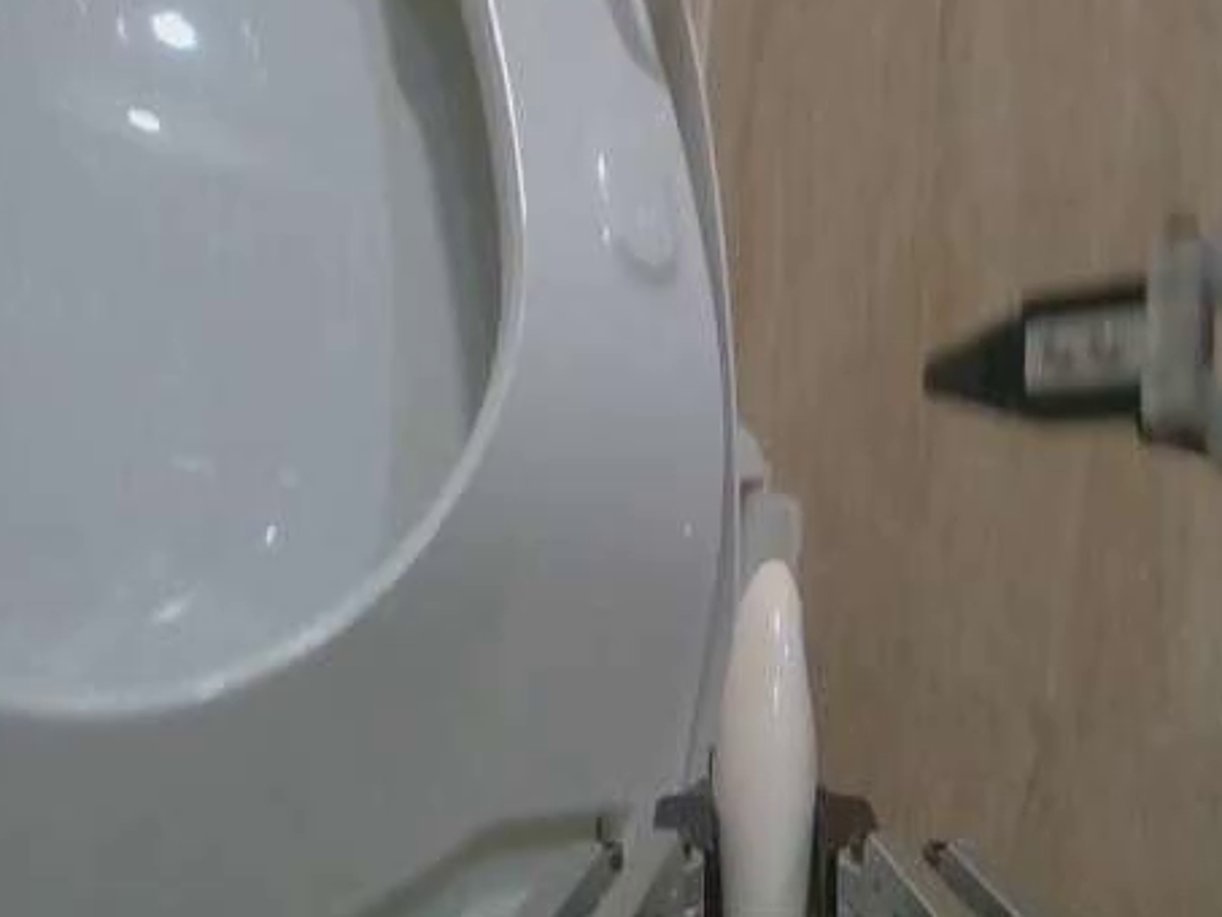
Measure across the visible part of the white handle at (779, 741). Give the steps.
Real span ≈ 2.1 cm
Opposite edges: (716, 741), (816, 741)
Span in pixels = 816 - 716 = 100 px
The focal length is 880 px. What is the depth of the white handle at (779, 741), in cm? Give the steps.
Distance from the camera = focal length * real span / span in pixels = 880 * 2.1 / 100 = 18.5 cm
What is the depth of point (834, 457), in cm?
65.2
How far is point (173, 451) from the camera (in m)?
0.257
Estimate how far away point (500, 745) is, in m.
0.264
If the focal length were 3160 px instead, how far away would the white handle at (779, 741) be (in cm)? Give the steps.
Distance from the camera = focal length * real span / span in pixels = 3160 * 2.1 / 100 = 66.4 cm
